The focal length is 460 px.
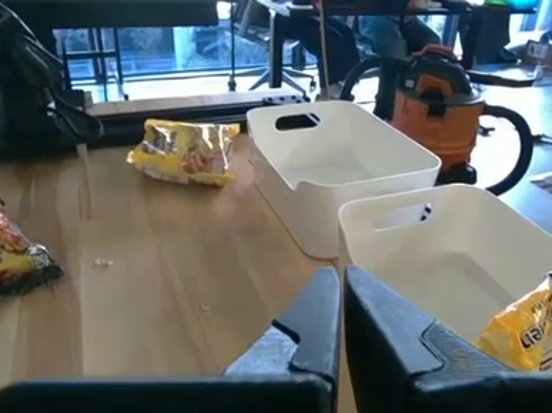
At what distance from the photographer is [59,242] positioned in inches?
17.27

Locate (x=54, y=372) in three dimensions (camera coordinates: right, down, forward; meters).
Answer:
(-0.147, 0.111, 0.315)

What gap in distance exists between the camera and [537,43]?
14.198 ft

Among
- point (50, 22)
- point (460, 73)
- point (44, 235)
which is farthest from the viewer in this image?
point (460, 73)

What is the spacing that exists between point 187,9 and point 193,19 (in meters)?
0.021

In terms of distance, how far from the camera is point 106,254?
426mm

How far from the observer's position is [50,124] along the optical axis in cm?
58.7

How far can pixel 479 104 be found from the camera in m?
2.265

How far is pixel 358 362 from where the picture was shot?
85 mm

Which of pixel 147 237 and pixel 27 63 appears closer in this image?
pixel 147 237

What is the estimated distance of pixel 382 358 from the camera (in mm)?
70

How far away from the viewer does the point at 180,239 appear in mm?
445

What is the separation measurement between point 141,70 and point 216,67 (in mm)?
534

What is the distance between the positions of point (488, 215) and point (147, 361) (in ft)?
0.925

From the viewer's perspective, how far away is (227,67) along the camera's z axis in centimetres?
351.6

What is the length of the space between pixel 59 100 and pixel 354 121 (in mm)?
380

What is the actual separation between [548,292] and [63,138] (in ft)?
1.830

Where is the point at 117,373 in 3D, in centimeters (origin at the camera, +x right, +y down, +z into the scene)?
(-10.5, 11.2, 31.4)

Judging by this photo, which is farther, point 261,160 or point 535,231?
point 261,160

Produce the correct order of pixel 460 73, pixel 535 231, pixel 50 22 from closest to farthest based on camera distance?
pixel 535 231 < pixel 50 22 < pixel 460 73

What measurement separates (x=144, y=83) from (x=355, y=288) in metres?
3.543

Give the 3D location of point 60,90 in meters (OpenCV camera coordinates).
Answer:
(-0.288, -0.156, 0.633)

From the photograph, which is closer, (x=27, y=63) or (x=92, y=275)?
(x=92, y=275)
